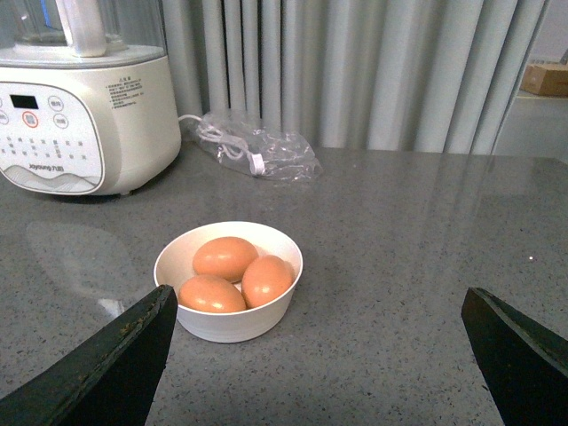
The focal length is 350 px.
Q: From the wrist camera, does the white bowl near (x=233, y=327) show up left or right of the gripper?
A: Left
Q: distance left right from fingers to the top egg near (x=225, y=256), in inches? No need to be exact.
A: Left by 2in
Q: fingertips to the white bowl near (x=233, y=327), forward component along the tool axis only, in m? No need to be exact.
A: ~0.10m
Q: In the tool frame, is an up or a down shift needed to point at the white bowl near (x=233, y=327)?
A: Down
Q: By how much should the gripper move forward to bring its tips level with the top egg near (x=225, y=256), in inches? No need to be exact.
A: ~7in
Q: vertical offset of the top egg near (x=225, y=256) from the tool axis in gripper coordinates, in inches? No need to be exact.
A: Down by 4in
